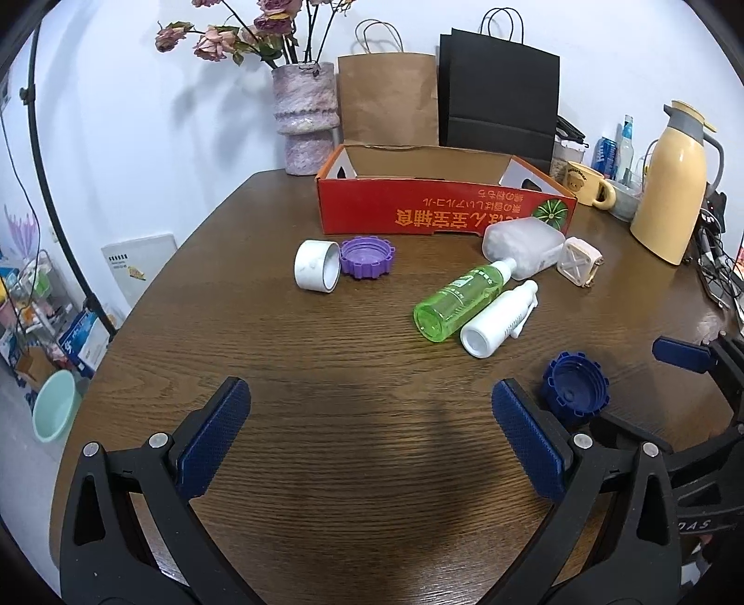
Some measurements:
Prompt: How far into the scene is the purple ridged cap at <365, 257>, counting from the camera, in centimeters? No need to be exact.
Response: 26 cm

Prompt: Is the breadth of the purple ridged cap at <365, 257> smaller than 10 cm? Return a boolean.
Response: True

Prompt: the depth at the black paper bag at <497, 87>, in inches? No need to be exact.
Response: 16 in

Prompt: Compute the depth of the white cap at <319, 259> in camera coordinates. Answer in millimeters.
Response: 222 mm

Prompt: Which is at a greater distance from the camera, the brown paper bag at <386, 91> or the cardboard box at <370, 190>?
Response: The brown paper bag

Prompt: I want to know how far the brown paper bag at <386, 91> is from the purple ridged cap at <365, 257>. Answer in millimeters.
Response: 426 mm

